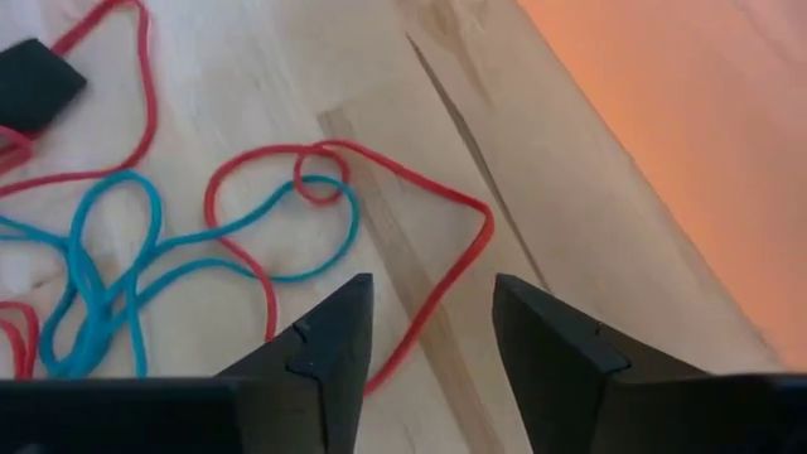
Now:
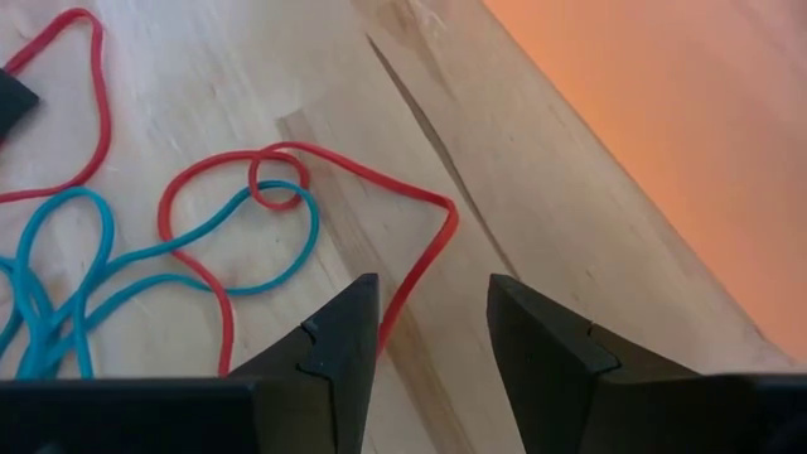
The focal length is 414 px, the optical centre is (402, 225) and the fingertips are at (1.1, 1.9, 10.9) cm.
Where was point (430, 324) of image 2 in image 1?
[461, 322]
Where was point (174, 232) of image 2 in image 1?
[219, 219]
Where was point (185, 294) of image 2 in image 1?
[230, 278]
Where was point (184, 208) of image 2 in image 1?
[228, 197]
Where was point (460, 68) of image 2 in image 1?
[497, 74]
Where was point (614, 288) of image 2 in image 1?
[631, 292]
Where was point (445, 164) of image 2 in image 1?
[480, 169]
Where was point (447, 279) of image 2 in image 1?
[479, 280]
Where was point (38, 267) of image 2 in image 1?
[89, 245]
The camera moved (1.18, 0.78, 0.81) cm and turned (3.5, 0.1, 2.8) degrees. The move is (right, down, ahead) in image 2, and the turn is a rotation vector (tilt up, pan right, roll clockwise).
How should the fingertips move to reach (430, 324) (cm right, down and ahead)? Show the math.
In image 1: (461, 322)
Lens distortion: small
Corrected for the turn = (461, 322) rotated by (-3.5, -0.1, -2.8) degrees = (467, 346)
Parallax in x = 467 - 430 = 37 px
Pixels from centre = 467 - 402 = 65 px
Depth = (focal length * move right - pixels from centre * move ahead) / parallax = (414 * 1.18 - 65 * 0.81) / 37 = (488.52 - 52.65) / 37 = 435.87 / 37 = 11.8 cm
Right of the camera = (x - centre x) * depth / focal length = (430 - 402) * 11.8 / 414 = 0.8 cm
Down from the camera = (y - centre y) * depth / focal length = (324 - 225) * 11.8 / 414 = 2.8 cm
Offset = (right, down, depth) - fingertips = (0.8, 2.8, 11.8) - (1.1, 1.9, 10.9) = (-0.3, 0.9, 0.9) cm
Between the fingers? maybe
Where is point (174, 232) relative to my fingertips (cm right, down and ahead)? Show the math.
In image 1: (219, 219)
Lens distortion: small
Corrected for the turn = (219, 219) rotated by (-3.5, -0.1, -2.8) degrees = (218, 253)
Parallax in x = 218 - 174 = 44 px
Pixels from centre = 218 - 402 = -184 px
Depth = (focal length * move right - pixels from centre * move ahead) / parallax = (414 * 1.18 - (-184) * 0.81) / 44 = (488.52 - (-149.04)) / 44 = 637.56 / 44 = 14.5 cm
Right of the camera = (x - centre x) * depth / focal length = (174 - 402) * 14.5 / 414 = -8.0 cm
Down from the camera = (y - centre y) * depth / focal length = (232 - 225) * 14.5 / 414 = 0.2 cm
Offset = (right, down, depth) - fingertips = (-8.0, 0.2, 14.5) - (1.1, 1.9, 10.9) = (-9.1, -1.7, 3.6) cm
Between the fingers? no
